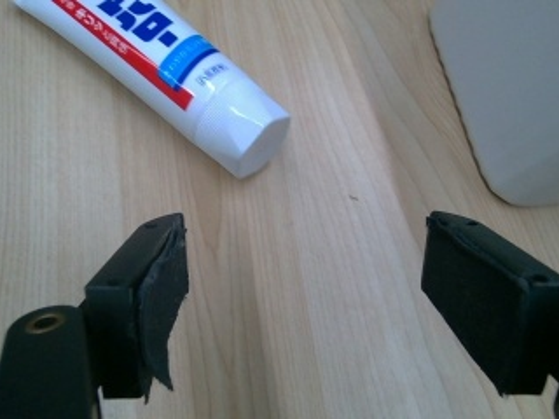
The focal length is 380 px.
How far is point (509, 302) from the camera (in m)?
0.069
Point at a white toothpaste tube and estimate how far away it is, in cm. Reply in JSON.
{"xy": [128, 32], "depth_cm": 16.9}
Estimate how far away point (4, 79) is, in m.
0.184
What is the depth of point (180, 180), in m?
0.182
